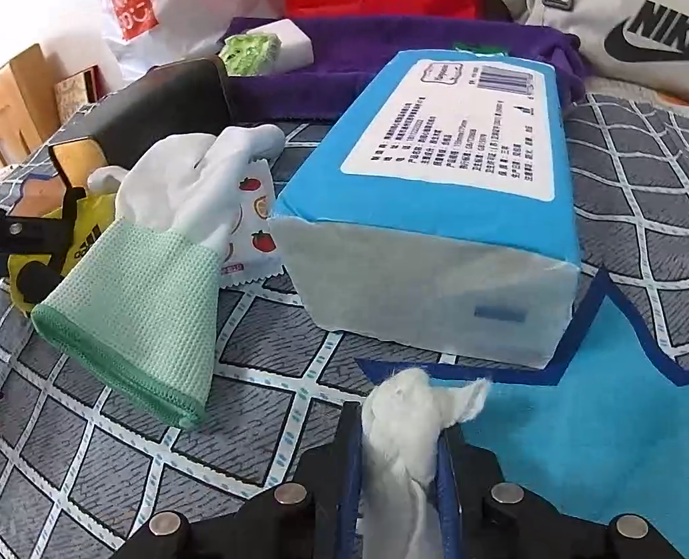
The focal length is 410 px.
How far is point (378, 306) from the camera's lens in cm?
12.9

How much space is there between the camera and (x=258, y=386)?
0.456 ft

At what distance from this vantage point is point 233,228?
0.17 m

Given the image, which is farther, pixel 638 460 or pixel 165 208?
pixel 165 208

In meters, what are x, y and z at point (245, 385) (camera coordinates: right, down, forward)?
(-0.036, 0.037, 0.140)

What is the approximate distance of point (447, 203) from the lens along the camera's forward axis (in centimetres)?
10.6

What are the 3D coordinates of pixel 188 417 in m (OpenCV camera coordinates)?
(-0.053, 0.044, 0.124)

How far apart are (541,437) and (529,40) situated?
0.37 m

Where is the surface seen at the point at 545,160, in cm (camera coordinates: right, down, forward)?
(6.2, -3.9, 11.4)

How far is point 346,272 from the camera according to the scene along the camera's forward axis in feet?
0.40

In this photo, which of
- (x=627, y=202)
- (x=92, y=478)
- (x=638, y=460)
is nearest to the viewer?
(x=638, y=460)

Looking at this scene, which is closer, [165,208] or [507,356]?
[507,356]

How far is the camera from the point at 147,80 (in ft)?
0.82

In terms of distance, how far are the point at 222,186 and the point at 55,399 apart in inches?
4.92

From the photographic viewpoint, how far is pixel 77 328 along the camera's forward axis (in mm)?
110

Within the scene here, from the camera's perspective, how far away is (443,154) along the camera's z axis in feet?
0.40

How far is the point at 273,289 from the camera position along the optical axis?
17.2cm

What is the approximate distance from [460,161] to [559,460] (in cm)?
9.6

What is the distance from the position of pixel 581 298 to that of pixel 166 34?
0.51 m

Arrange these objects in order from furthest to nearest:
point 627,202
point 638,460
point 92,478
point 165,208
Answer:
point 627,202
point 165,208
point 92,478
point 638,460

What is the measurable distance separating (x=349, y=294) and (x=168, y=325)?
6.2 centimetres

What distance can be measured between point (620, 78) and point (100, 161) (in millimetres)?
450

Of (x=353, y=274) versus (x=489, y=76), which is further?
(x=489, y=76)
